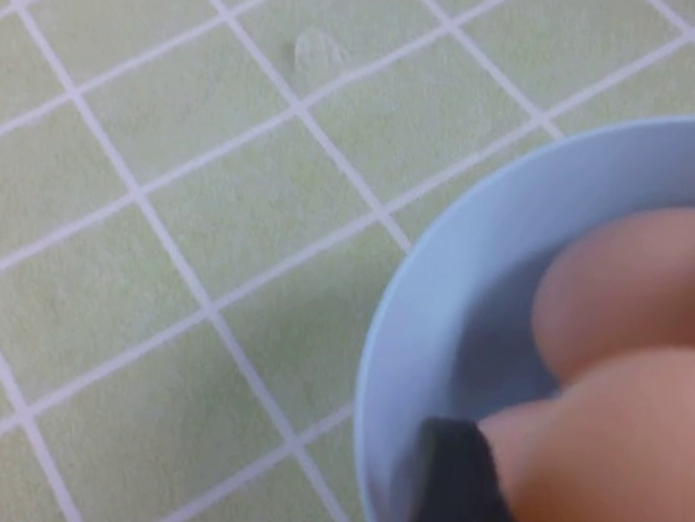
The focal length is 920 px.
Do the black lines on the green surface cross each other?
The lines do cross each other, but they are white, not black.

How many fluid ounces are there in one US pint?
16 fluid ounces

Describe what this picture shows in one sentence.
A pale blue bowl holding smooth, light brown egg-like objects sits on a green surface with a grid pattern, with a dark gripper tip at the bottom edge.

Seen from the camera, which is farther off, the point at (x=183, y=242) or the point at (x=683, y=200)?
the point at (x=183, y=242)

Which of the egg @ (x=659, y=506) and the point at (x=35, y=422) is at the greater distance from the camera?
the point at (x=35, y=422)

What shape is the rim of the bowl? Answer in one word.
Round

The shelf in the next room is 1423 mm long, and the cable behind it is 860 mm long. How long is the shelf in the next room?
1423 mm

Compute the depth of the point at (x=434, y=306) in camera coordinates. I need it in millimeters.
186 millimeters

